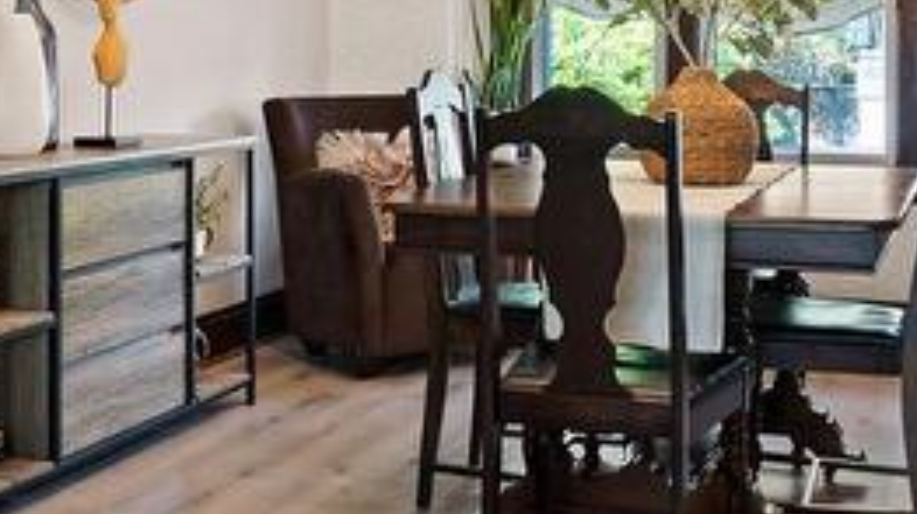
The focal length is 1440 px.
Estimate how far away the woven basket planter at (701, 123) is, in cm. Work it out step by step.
Endpoints: (701, 66), (701, 186)
Physical size ≈ 27.3 cm
Size in the image = 186 - 66 = 120 px
Depth = focal length * physical size / size in the image = 1440 * 27.3 / 120 = 327.6 cm
